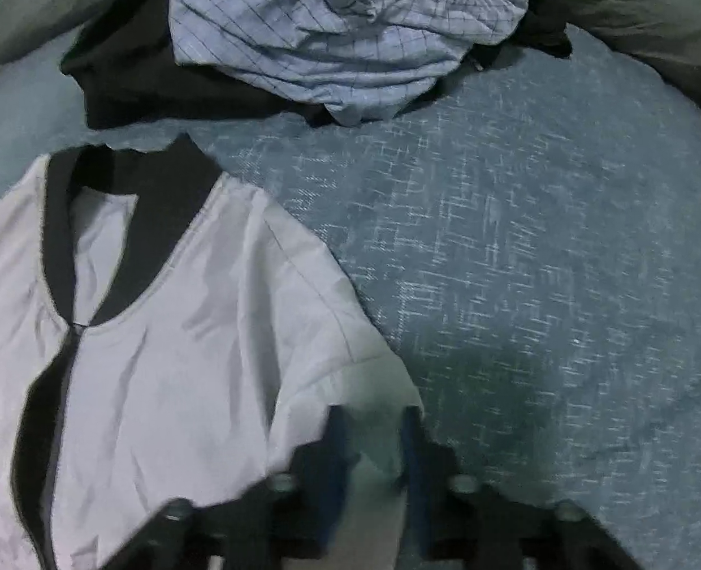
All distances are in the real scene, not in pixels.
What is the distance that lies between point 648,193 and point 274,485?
37.6 centimetres

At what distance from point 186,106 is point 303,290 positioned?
0.18 m

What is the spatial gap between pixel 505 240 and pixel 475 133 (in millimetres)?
101

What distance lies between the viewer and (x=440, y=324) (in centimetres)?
17.7

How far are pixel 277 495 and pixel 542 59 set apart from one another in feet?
1.67

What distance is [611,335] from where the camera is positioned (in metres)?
0.18

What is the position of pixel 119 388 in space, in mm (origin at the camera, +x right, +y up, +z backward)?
(-120, -48, -143)

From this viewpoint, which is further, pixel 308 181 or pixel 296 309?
pixel 308 181

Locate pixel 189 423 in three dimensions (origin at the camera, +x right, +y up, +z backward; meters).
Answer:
(-0.078, -0.063, -0.143)

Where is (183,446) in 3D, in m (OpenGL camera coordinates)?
(-0.081, -0.073, -0.138)

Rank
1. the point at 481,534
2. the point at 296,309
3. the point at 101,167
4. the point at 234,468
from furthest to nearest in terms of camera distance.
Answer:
1. the point at 101,167
2. the point at 296,309
3. the point at 234,468
4. the point at 481,534

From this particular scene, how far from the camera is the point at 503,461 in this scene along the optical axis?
0.15m

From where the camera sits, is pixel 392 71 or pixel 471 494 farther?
pixel 392 71

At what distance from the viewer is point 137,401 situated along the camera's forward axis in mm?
145

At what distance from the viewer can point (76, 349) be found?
152mm

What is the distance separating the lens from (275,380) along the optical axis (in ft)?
0.51

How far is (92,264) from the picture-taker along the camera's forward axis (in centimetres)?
17.8

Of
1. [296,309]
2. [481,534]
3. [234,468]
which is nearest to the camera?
[481,534]

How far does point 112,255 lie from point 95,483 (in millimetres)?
131

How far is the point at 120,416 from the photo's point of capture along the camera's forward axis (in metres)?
0.14

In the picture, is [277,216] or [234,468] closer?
[234,468]

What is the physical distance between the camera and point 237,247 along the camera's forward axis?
6.97 inches

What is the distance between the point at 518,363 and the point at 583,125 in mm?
274
